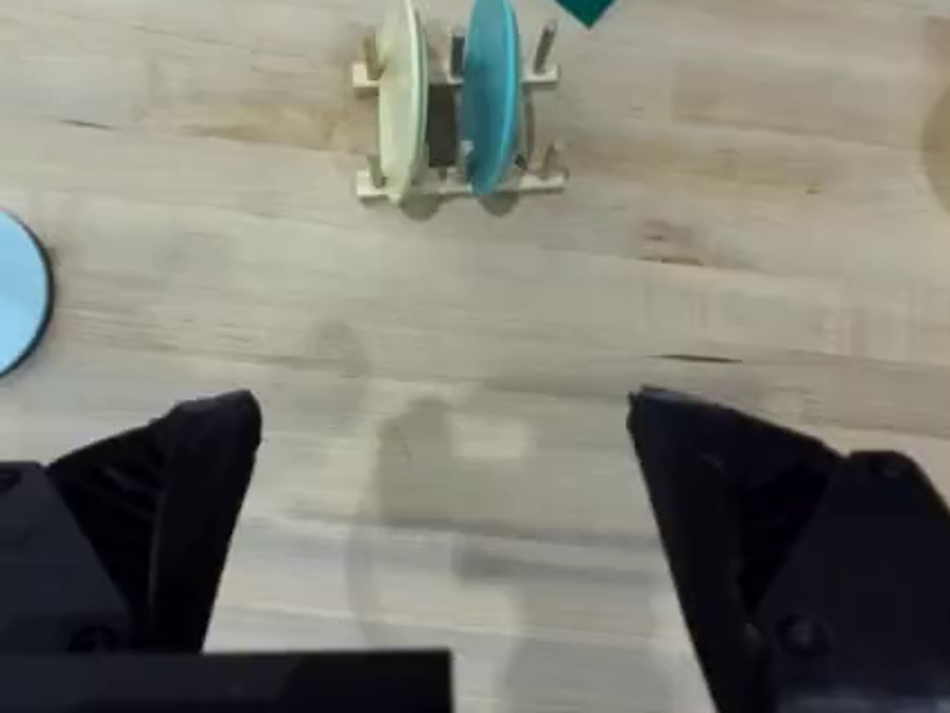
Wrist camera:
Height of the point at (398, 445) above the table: 0 centimetres
